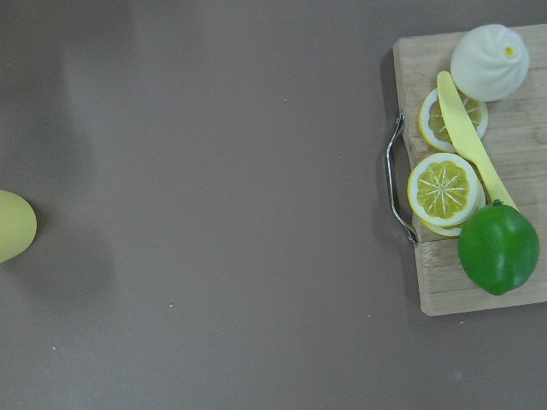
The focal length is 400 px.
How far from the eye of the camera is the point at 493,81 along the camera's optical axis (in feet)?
1.00

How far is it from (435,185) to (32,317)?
0.36m

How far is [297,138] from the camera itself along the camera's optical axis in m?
0.35

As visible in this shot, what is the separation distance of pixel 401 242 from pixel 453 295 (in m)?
0.06

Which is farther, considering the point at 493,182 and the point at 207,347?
the point at 207,347

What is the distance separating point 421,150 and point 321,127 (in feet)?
0.29

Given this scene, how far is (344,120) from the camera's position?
0.35 m

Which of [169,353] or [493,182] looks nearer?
[493,182]

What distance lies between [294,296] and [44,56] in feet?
1.00

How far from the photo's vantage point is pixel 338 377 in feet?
1.17

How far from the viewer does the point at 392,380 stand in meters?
0.36

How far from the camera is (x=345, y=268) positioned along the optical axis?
0.35 m

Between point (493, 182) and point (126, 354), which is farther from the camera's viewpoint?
point (126, 354)

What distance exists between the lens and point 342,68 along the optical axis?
35.1 centimetres

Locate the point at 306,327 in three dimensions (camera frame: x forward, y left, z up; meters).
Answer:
(0.355, -0.029, -0.107)

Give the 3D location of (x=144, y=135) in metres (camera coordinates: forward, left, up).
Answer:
(0.349, 0.113, 0.063)

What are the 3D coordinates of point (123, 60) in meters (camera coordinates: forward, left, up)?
(0.347, 0.131, 0.129)

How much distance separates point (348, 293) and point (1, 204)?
0.950 feet

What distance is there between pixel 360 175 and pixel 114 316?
251 millimetres

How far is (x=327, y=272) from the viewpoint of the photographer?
0.35 m

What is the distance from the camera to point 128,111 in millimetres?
348
